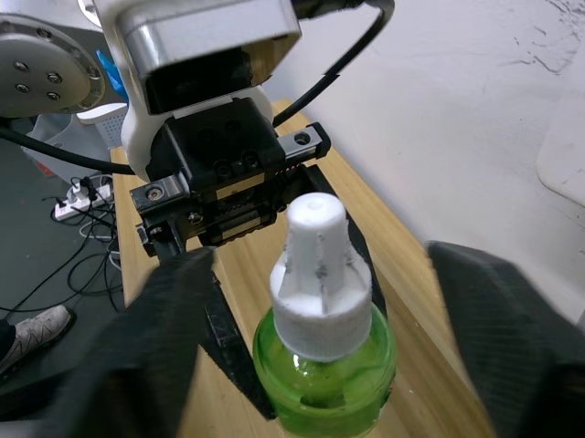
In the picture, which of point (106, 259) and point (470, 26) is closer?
point (470, 26)

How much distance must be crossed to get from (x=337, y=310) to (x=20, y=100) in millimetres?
198

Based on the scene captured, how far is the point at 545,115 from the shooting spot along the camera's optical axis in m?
0.209

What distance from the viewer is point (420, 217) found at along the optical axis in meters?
0.375

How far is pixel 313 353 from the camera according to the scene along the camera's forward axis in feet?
0.309

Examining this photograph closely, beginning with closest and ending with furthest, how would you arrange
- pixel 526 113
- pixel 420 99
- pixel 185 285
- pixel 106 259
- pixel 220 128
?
1. pixel 185 285
2. pixel 220 128
3. pixel 526 113
4. pixel 420 99
5. pixel 106 259

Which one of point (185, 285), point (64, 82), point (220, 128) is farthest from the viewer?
point (64, 82)

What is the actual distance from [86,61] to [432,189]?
29.4 cm

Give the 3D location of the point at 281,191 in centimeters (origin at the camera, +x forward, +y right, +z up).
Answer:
(15.9, -0.5, 1.2)

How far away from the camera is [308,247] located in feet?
0.262

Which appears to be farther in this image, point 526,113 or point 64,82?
point 526,113

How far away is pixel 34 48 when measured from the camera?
162 millimetres

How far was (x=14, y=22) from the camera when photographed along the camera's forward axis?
155 mm

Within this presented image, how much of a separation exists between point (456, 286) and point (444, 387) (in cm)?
21.8

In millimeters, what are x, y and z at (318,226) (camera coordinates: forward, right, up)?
(77, 6, -2)

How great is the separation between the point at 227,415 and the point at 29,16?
26.7 cm

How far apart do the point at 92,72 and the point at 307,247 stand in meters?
0.165

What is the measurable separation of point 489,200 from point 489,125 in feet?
0.193

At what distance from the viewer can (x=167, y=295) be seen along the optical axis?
7.5cm

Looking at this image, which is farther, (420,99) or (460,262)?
(420,99)

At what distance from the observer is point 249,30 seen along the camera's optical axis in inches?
3.26

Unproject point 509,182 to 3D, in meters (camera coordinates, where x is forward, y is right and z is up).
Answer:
(0.250, 0.155, 0.025)

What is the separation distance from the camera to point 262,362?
0.364 feet
